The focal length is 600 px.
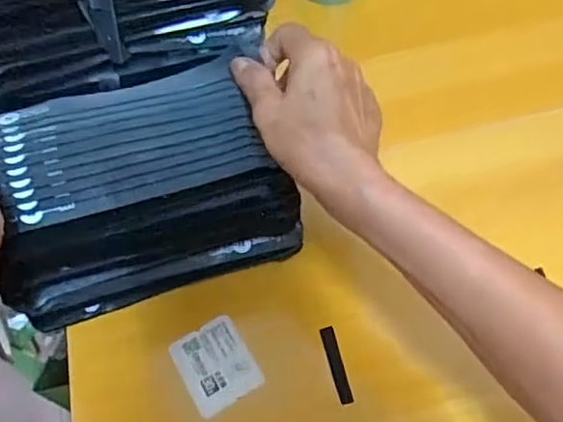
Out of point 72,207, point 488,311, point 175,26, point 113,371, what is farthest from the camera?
point 113,371

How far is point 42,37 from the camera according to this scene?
372 millimetres

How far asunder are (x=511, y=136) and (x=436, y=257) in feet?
0.821

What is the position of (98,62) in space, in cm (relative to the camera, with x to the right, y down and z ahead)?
(-11.9, -9.7, 39.5)

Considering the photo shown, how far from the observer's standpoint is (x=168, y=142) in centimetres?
36.3

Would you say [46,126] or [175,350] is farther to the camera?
[175,350]

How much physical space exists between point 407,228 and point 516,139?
249 millimetres

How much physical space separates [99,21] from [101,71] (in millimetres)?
48

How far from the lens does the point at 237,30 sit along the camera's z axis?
407mm

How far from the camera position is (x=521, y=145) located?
1.600 ft

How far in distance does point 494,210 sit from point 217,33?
273 millimetres

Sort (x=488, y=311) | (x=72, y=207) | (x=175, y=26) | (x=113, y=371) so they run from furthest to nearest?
1. (x=113, y=371)
2. (x=175, y=26)
3. (x=72, y=207)
4. (x=488, y=311)

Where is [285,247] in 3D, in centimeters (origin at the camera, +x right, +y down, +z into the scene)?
(0.3, 2.6, 42.9)

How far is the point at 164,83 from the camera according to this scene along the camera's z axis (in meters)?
0.388

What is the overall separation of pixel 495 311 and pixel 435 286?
31mm

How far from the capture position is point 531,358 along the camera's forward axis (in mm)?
271

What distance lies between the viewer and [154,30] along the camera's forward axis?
391 millimetres

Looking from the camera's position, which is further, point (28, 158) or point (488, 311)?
point (28, 158)

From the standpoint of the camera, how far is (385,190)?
0.295m

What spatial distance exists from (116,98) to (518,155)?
1.048 ft

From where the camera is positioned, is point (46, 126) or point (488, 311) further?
point (46, 126)

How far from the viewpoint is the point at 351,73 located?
1.097 ft

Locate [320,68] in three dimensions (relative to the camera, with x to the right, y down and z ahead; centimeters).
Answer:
(2.1, -7.7, 32.5)
